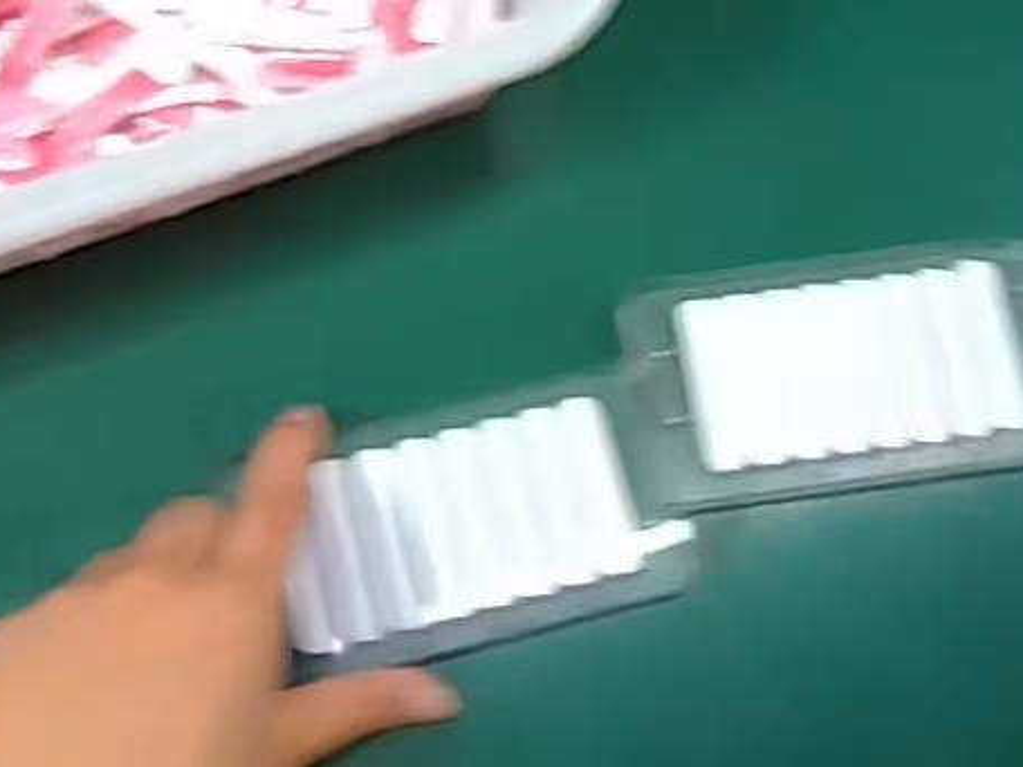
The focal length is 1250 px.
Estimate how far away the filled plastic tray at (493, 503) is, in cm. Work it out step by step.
Endpoints: (289, 622), (692, 523)
Actual size ≈ 11.7 cm
Apparent size = √((692 − 289)² + (622 − 523)²) = 415 px
Depth = focal length × actual size ÷ apparent size = 1250 × 11.7 ÷ 415 = 35.2 cm
